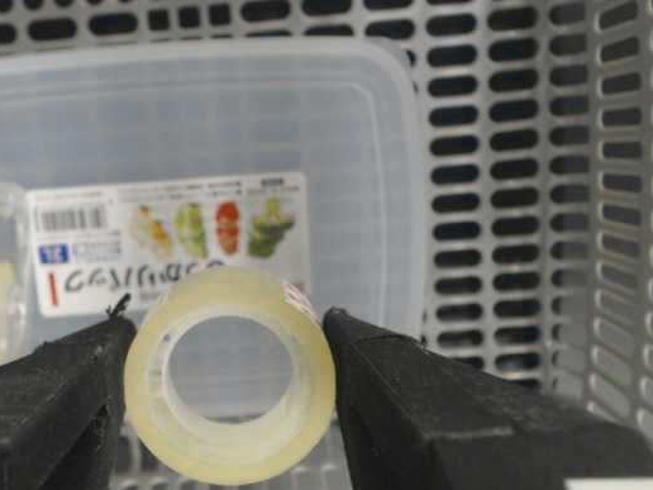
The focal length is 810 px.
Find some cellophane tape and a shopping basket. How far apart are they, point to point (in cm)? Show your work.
Cellophane tape: at (230, 446), depth ≈ 15.3 cm
Shopping basket: at (563, 190), depth ≈ 40.1 cm
Offset in the image plane ≈ 18.1 cm
Depth offset = 40.1 − 15.3 = 24.8 cm
Total distance = √(offset in the image plane² + depth offset²) = √(18.1² + 24.8²) = 30.7 cm
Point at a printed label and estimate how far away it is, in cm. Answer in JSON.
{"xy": [196, 233], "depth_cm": 32.7}
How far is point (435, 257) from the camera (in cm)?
41.7
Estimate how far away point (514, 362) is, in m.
0.434
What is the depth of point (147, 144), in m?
0.320
